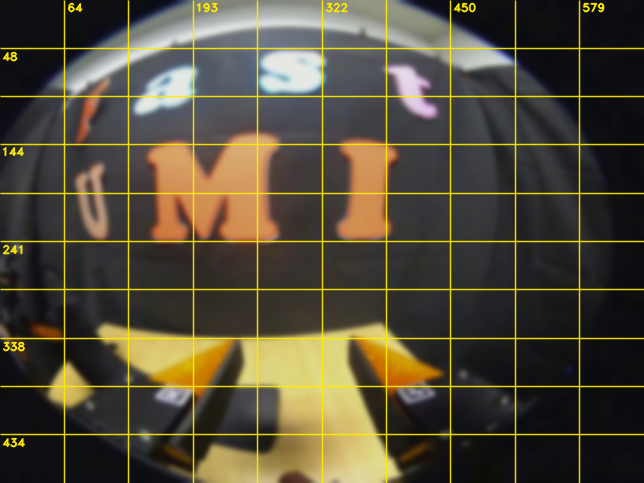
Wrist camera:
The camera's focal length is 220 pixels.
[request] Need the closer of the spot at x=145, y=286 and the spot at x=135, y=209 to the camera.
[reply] The spot at x=135, y=209 is closest.
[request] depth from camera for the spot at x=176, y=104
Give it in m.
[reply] Roughly 0.354 metres from the viewpoint.
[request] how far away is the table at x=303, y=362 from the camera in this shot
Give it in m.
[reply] It's roughly 0.526 metres from the lens.
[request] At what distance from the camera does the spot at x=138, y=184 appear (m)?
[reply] Around 0.391 metres.
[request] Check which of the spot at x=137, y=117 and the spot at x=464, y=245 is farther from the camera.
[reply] Farther: the spot at x=464, y=245
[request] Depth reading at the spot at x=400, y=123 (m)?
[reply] The spot at x=400, y=123 sits about 0.503 metres away.
